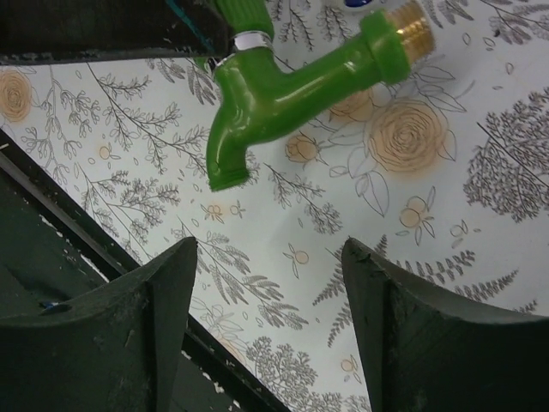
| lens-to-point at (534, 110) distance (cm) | 16 |
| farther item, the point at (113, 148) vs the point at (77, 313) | point at (113, 148) |
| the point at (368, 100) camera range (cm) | 18 |
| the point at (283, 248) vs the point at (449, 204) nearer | point at (449, 204) |
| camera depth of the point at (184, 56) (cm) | 12 |
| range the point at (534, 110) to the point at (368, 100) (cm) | 8 |
